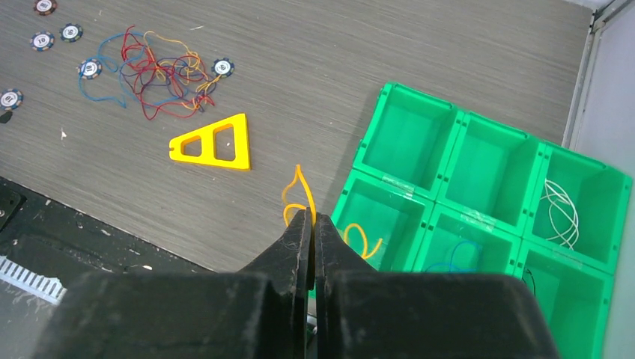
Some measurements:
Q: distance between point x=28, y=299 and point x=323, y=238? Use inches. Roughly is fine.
approx. 23 inches
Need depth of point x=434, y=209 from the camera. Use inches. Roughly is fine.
approx. 17 inches
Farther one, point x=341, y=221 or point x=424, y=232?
point x=341, y=221
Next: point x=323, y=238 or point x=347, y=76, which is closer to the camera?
point x=323, y=238
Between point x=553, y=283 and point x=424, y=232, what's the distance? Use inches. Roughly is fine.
approx. 9 inches
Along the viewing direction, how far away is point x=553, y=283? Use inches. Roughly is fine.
approx. 19 inches
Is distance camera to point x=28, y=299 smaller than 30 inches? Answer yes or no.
yes
